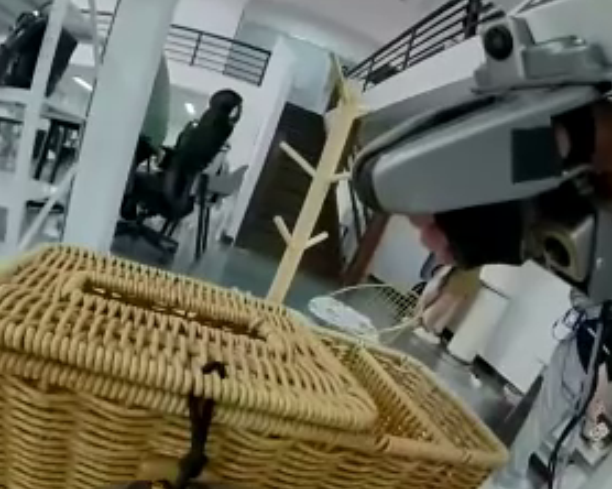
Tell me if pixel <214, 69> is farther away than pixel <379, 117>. Yes.
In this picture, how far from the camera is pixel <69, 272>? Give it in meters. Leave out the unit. 0.14
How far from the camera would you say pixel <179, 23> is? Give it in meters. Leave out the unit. 6.22
